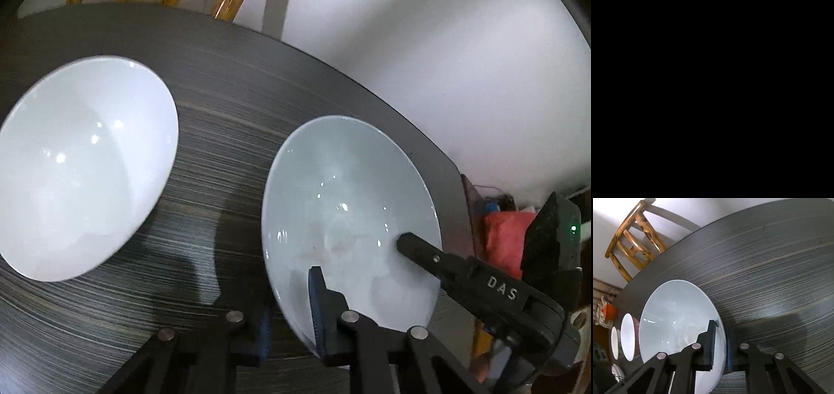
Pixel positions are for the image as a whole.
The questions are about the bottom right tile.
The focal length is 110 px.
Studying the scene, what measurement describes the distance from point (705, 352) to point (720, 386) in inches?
4.49

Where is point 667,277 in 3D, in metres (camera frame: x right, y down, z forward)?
(-0.106, -0.042, 0.247)

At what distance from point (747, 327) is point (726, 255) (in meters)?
0.122

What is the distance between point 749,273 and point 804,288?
0.083 metres

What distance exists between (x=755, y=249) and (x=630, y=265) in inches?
26.04

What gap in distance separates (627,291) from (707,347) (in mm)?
473

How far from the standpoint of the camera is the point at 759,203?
0.297 meters

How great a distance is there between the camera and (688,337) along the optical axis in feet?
0.528

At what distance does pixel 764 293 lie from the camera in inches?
5.61

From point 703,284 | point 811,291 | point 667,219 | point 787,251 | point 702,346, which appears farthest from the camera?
point 667,219

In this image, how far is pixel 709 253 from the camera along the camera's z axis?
0.676 ft

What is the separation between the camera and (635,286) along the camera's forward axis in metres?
0.338

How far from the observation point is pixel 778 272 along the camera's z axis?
139 millimetres

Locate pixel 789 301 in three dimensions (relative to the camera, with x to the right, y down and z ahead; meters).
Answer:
(0.097, 0.008, 0.123)

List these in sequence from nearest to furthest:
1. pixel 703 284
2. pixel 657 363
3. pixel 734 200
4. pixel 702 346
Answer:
pixel 657 363, pixel 702 346, pixel 703 284, pixel 734 200

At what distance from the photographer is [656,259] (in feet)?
1.000

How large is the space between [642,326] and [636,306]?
18.8 cm

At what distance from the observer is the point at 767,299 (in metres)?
0.138

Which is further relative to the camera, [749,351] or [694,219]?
[694,219]

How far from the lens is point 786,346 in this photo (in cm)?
11.0

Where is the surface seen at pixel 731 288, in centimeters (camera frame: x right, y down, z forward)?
(2.6, -1.2, 16.7)

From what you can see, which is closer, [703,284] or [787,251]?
[787,251]

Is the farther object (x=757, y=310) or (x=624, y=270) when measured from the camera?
(x=624, y=270)
